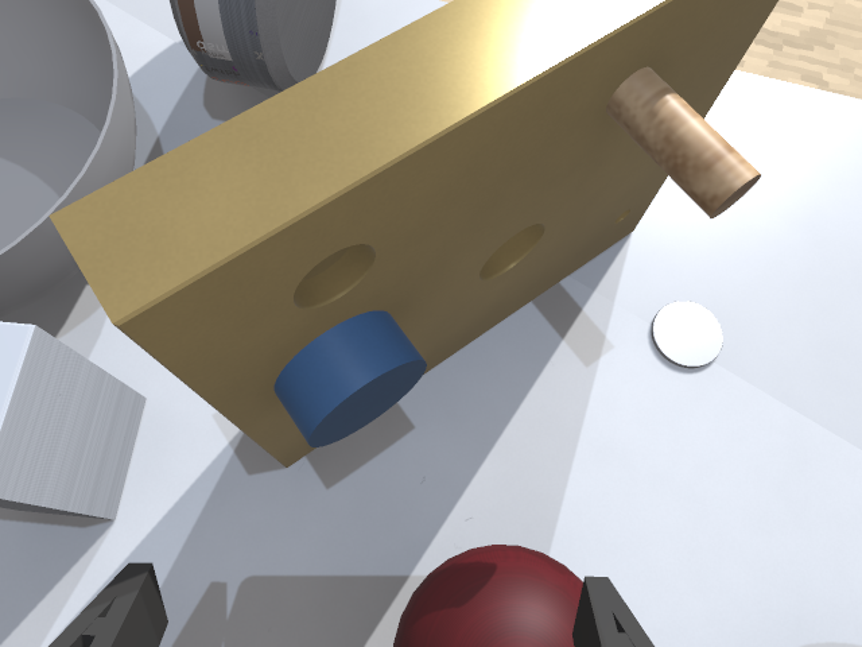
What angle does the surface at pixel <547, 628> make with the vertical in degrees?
67
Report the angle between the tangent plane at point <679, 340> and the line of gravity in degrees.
90
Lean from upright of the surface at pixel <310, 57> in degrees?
0
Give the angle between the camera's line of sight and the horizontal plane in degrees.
69
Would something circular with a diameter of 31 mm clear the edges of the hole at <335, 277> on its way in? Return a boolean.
false
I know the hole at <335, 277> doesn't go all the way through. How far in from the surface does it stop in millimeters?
7
